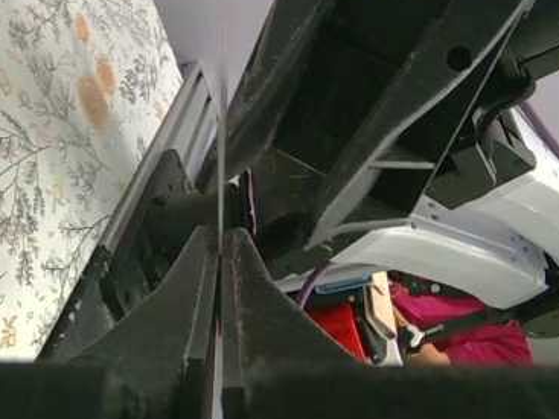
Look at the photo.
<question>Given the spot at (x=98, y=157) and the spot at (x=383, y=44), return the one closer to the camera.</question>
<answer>The spot at (x=383, y=44).</answer>
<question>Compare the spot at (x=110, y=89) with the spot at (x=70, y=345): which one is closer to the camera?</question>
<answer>The spot at (x=70, y=345).</answer>
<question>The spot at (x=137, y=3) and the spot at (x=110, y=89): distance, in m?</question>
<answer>0.143 m.</answer>
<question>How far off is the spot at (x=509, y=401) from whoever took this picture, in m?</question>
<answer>0.034 m.</answer>
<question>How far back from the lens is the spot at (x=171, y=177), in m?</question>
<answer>0.519 m.</answer>
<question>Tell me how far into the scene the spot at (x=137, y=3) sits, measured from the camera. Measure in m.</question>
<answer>0.571 m.</answer>
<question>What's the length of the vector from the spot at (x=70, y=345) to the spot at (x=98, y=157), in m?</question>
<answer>0.135 m.</answer>
